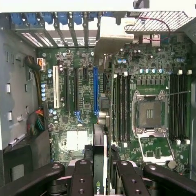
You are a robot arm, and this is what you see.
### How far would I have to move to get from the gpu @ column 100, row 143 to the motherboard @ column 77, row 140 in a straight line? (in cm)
It's about 22.2 cm.

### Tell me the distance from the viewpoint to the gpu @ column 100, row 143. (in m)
Close to 0.130 m.

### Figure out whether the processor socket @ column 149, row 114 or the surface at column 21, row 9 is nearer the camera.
The surface at column 21, row 9 sits closer.

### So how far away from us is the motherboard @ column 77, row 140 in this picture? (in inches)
13.4 in, roughly.

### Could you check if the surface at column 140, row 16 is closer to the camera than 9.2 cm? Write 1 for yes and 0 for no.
0

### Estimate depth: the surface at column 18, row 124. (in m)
I'd estimate 0.244 m.

